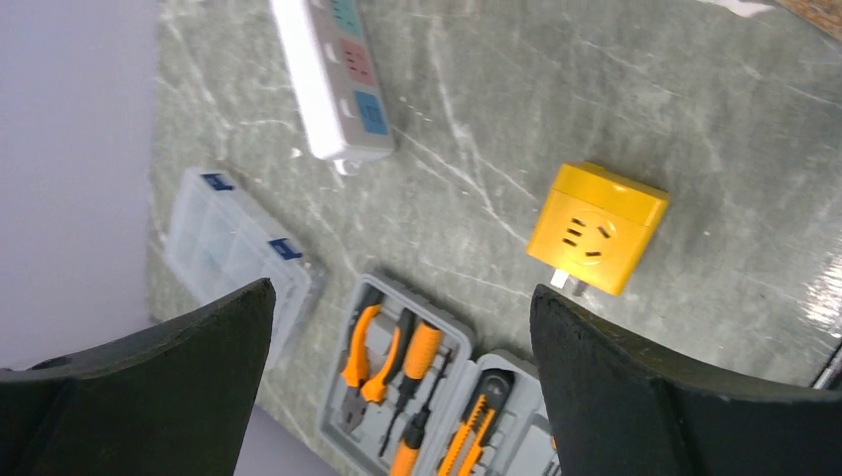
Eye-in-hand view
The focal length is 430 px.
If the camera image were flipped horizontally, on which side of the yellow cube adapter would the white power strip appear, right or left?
Right.

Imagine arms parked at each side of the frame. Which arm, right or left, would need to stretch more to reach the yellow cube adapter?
Left.

